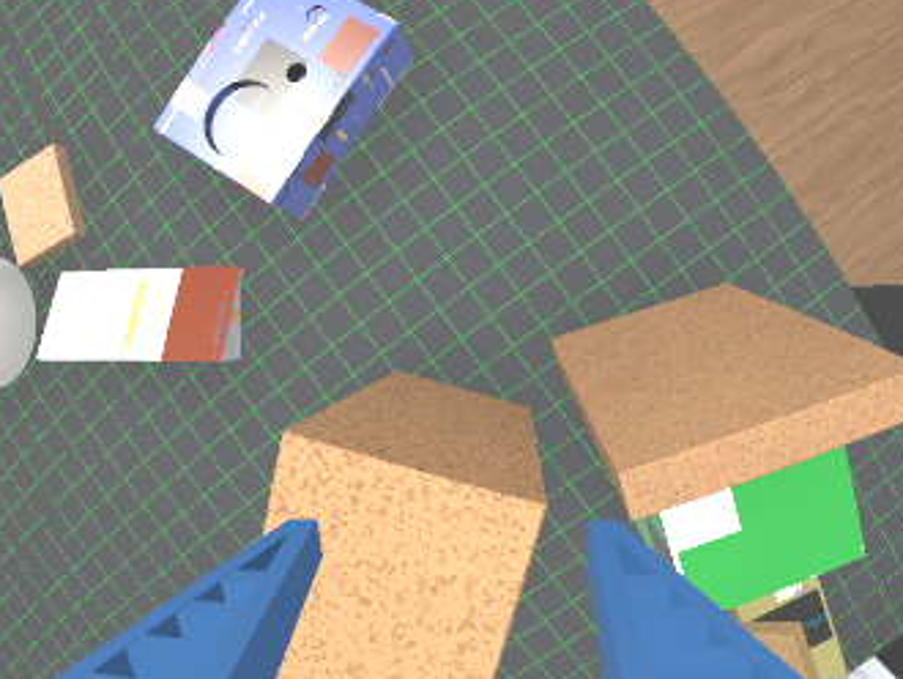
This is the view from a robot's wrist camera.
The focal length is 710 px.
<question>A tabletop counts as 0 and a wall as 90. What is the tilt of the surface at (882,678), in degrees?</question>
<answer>~90 degrees</answer>
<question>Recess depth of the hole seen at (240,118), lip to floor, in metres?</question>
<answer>~0.009 m</answer>
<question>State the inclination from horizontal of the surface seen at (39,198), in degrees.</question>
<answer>~0 degrees</answer>
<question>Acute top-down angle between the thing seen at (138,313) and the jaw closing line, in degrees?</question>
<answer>~2 degrees</answer>
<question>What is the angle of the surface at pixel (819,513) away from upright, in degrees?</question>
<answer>~90 degrees</answer>
